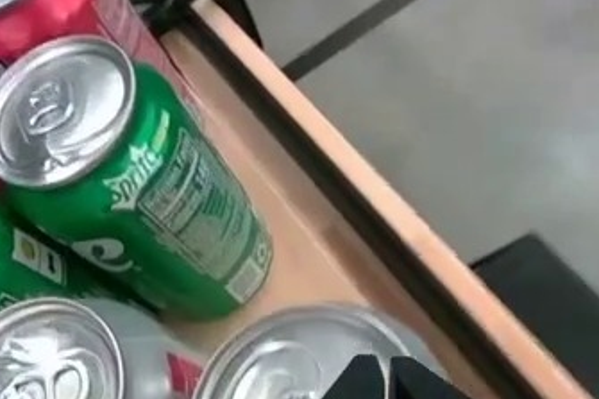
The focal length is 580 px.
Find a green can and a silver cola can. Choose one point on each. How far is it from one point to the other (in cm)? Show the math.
Green can: at (111, 167), depth ≈ 16.9 cm
Silver cola can: at (278, 365), depth ≈ 13.3 cm
Gap across the image ≈ 7.4 cm
Depth gap = 16.9 - 13.3 = 3.6 cm
Total distance = sqrt(gap across the image^2 + depth gap^2) = sqrt(7.4^2 + 3.6^2) = 8.2 cm
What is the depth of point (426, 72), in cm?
154.6
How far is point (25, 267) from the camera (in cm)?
18.4
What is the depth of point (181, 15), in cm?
53.6
